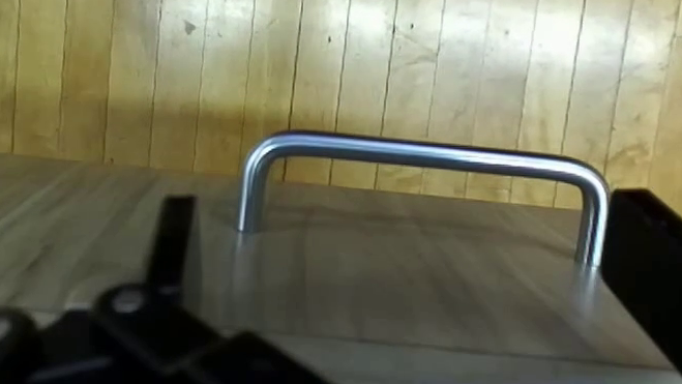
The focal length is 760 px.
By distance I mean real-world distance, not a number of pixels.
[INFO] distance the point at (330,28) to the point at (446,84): 6.2 in
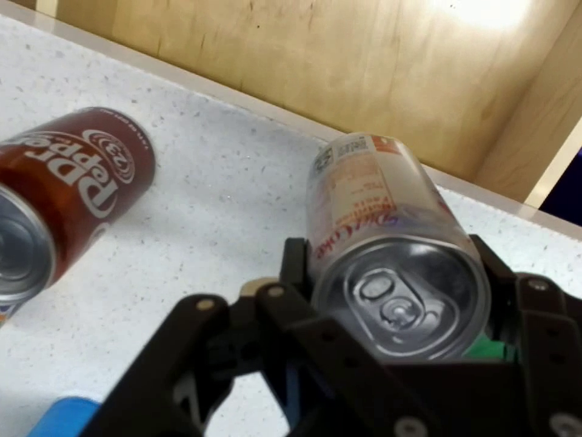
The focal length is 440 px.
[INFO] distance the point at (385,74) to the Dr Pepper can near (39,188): 11.6 in
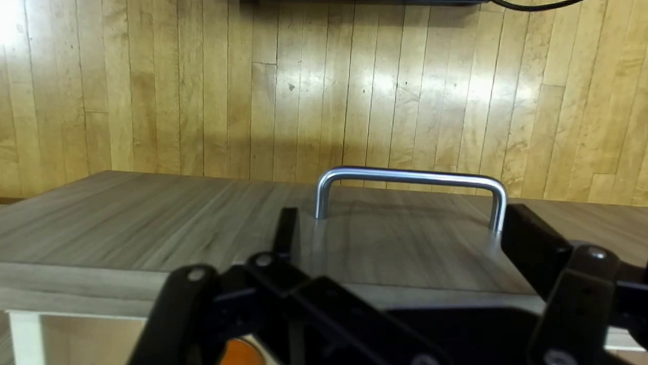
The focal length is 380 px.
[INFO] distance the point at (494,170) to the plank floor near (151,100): 33.2 in
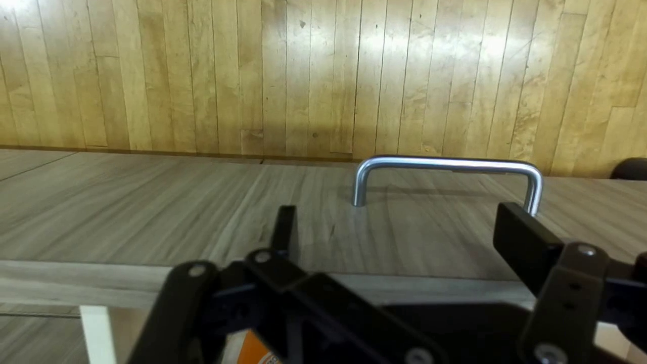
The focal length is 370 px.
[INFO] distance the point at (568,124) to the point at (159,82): 39.2 in
